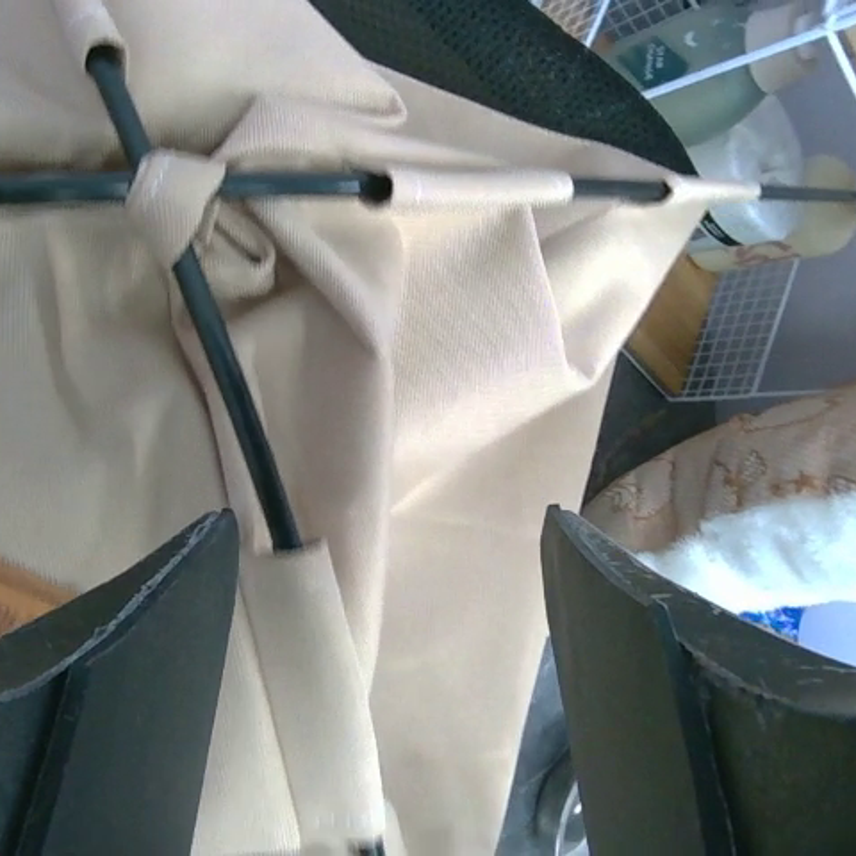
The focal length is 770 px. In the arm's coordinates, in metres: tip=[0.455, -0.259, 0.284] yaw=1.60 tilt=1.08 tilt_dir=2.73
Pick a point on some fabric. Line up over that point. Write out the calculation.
Fabric: at (851, 494)
Going straight down, the gripper lands at: (288, 515)
Offset right in the picture ≈ 0.325 m
Offset up in the picture ≈ -0.004 m
Picture right, in the arm's axes = (cos(yaw), sin(yaw)) = (cos(1.60), sin(1.60)) = (-0.029, 1.000)
Picture up, in the arm's axes = (-sin(yaw), cos(yaw)) = (-1.000, -0.029)
Move = offset right × picture right + offset up × picture up = 0.325 × (-0.029, 1.000) + (-0.004) × (-1.000, -0.029) = (-0.005, 0.325) m
Goal = tip + move = (0.455, -0.259) + (-0.005, 0.325) = (0.450, 0.066) m
Distance to move = √((-0.005)² + 0.325²) = 0.325 m
Lined up already (within 0.02 m)? 0.325 ≥ 0.02, so no
